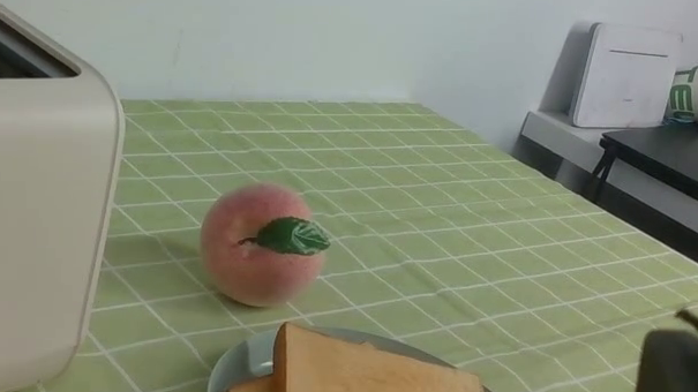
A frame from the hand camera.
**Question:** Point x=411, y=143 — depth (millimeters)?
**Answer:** 1070

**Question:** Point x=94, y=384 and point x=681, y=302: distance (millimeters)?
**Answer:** 548

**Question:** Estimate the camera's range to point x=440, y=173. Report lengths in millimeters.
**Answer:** 1007

